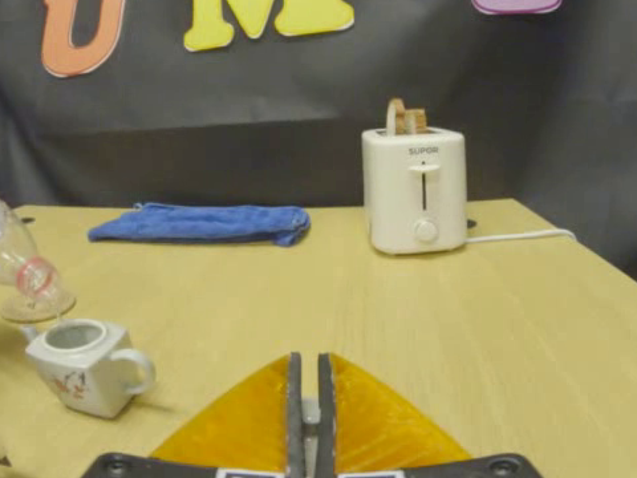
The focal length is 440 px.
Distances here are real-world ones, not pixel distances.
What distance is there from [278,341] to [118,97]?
744mm

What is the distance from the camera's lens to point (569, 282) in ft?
1.265

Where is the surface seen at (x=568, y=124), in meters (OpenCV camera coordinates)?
(0.419, -0.198, 0.587)

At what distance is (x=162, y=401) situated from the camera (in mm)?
260

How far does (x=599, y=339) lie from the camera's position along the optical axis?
27.6 cm

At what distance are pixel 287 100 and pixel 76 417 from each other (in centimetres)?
65.4

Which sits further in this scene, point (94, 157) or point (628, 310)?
point (94, 157)

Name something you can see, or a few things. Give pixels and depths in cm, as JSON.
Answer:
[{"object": "teapot", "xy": [86, 363], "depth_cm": 21.4}, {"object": "blue cloth", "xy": [201, 223], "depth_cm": 64.0}, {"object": "toaster", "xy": [416, 189], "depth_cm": 48.9}, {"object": "coaster", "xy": [35, 312], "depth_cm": 37.4}, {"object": "tabletop", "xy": [498, 344], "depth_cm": 30.4}]

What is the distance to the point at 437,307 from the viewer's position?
0.382 meters

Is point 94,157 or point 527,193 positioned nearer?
point 527,193

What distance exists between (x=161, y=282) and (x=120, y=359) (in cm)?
25.3

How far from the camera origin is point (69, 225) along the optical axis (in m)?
0.734

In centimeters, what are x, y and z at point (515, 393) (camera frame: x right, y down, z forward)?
(12.7, 12.1, 24.0)

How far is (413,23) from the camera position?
59.6 cm

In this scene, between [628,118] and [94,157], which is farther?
[94,157]

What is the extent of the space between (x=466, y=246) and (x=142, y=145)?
0.665 meters

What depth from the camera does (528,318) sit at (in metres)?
0.335

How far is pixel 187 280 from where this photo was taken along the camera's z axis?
1.599 feet
